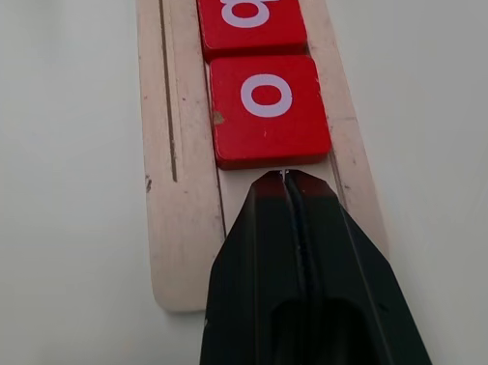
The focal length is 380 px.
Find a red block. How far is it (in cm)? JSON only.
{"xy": [269, 118], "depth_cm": 9.9}
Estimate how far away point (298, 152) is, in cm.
9.6
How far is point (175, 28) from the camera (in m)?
0.113
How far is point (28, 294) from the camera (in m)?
0.094
